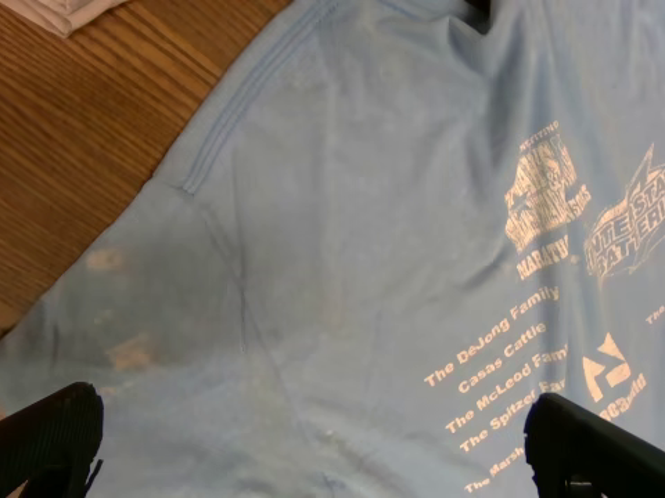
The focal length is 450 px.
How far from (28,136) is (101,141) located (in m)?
0.033

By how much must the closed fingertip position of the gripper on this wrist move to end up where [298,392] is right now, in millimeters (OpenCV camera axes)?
(-16, 52, 173)

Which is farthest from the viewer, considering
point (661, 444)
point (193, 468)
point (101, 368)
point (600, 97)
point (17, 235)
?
point (661, 444)

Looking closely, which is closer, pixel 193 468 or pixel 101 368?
pixel 101 368

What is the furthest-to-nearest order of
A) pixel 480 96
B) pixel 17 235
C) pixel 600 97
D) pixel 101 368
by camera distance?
pixel 600 97 → pixel 480 96 → pixel 101 368 → pixel 17 235

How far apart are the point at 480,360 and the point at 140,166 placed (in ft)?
0.787

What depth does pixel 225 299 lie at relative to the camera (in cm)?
24.8

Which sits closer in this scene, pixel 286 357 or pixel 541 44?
pixel 286 357

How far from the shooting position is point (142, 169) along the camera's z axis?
22.7cm

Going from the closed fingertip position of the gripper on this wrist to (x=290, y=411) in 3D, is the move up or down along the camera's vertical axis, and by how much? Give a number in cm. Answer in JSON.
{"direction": "down", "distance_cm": 6.4}

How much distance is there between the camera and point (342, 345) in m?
0.271

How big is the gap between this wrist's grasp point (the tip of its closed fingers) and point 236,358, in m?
0.170

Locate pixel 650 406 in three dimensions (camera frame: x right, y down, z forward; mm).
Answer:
(250, 124, 358)

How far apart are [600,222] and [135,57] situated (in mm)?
312

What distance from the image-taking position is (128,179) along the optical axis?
0.742 ft

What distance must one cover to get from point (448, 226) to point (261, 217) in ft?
0.376

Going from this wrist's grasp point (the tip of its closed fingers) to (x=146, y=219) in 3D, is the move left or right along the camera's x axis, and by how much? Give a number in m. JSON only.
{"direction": "left", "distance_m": 0.093}

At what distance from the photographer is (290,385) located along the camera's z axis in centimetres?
26.6

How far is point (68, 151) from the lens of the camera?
21.6 cm

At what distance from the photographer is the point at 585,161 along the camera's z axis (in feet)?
1.012

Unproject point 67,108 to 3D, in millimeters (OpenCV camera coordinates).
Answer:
(-129, -69, 213)

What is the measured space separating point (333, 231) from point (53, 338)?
0.159 meters

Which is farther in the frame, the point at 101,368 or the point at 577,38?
the point at 577,38

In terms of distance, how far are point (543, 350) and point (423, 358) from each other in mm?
91

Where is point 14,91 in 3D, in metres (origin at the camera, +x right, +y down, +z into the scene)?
(-0.150, -0.074, 0.206)

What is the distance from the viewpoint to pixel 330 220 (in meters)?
0.259

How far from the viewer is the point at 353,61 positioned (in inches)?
9.93
